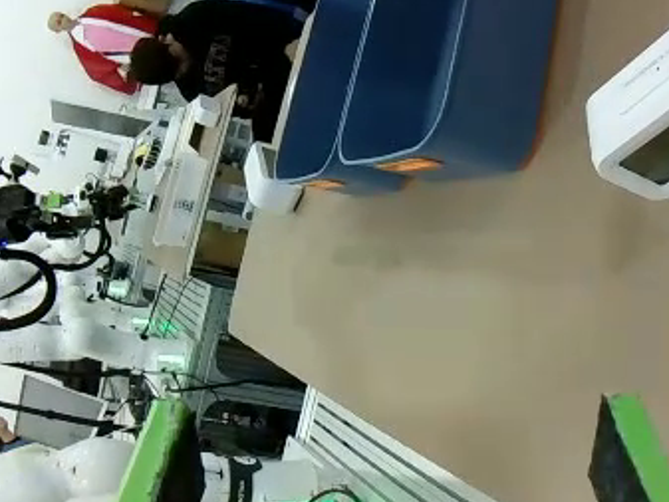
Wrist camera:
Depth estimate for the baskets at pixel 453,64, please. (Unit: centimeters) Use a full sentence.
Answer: The baskets at pixel 453,64 lies at roughly 50.9 cm from the camera.
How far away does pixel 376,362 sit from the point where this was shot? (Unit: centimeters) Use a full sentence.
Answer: Pixel 376,362 lies at roughly 72.0 cm from the camera.
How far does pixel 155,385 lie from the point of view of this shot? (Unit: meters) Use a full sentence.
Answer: The z-distance from the camera to pixel 155,385 is 2.161 m.
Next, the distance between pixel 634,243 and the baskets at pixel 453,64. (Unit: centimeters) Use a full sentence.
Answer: A straight line from pixel 634,243 to the baskets at pixel 453,64 would be 18.5 cm long.
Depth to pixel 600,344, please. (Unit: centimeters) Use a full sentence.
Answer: The estimated depth of pixel 600,344 from the camera is 44.2 cm.
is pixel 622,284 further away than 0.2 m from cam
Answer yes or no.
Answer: yes
